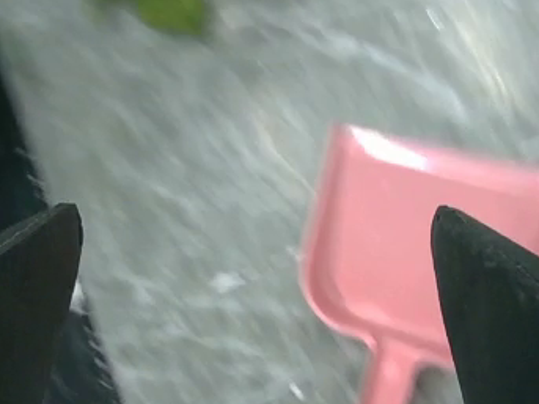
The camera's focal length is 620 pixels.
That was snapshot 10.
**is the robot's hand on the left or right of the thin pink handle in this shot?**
Left.

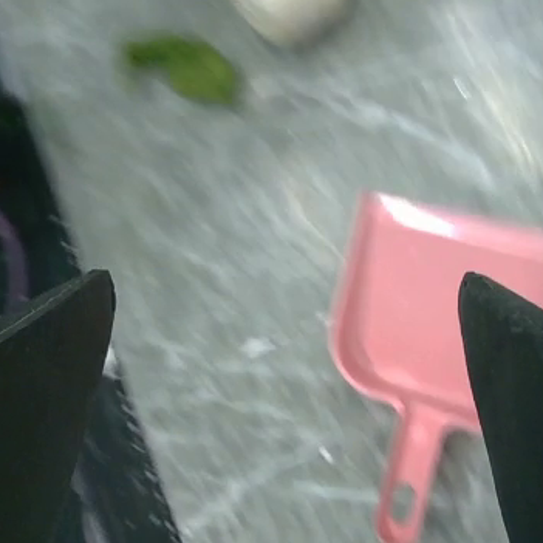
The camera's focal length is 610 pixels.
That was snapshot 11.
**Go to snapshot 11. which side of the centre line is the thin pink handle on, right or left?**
Right.

